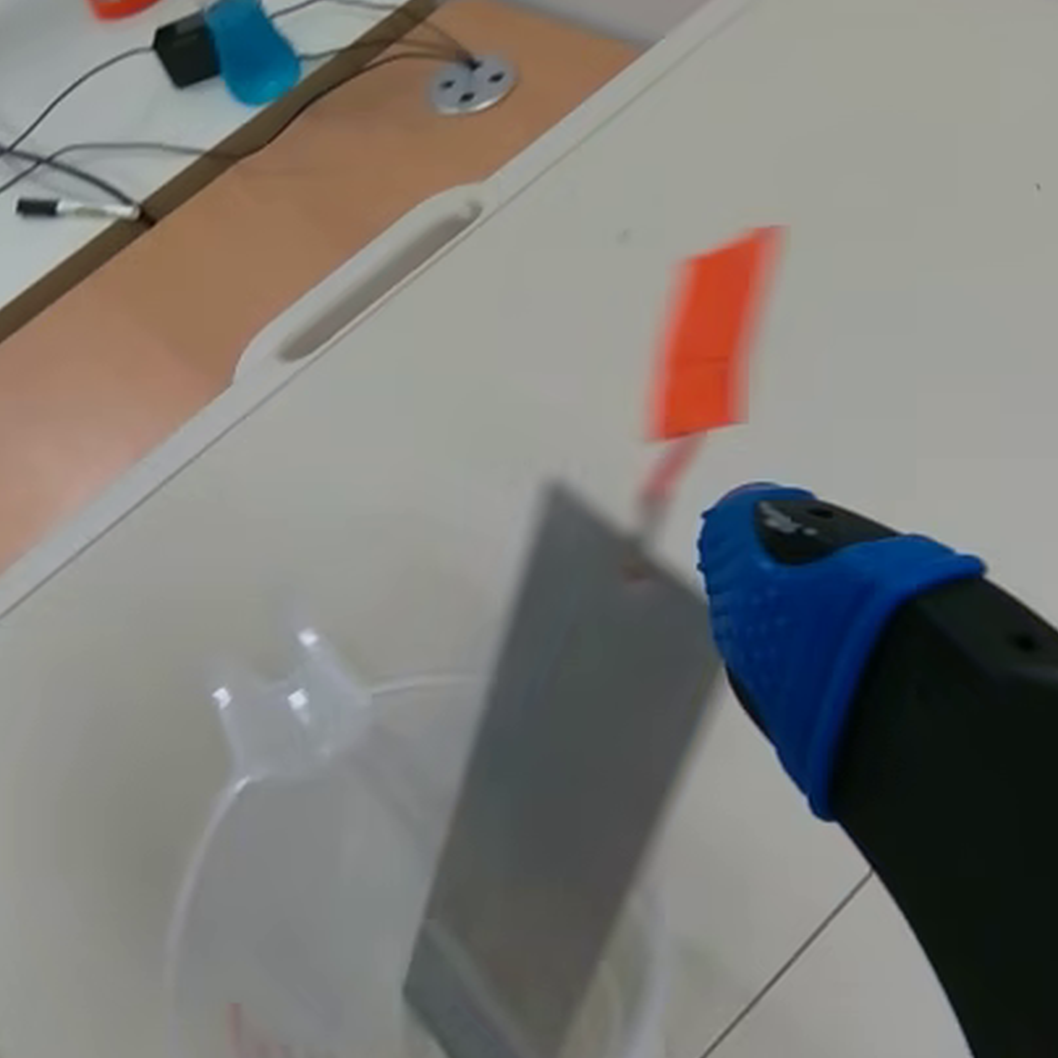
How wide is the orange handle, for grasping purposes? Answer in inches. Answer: 1.2
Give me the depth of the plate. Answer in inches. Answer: 7.2
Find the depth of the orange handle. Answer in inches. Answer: 13.8
